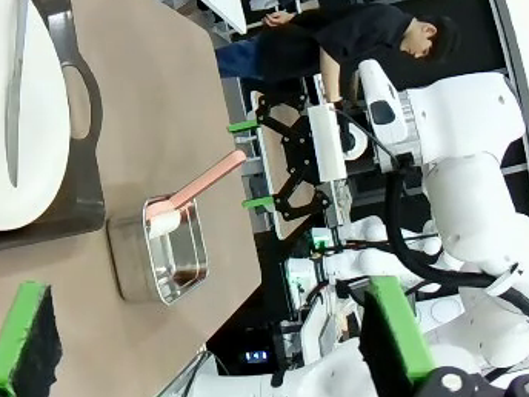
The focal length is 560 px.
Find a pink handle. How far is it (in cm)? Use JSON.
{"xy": [237, 156], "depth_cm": 66.3}
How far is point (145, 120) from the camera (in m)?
0.814
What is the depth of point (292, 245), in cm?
223.8
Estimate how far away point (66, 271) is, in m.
0.541
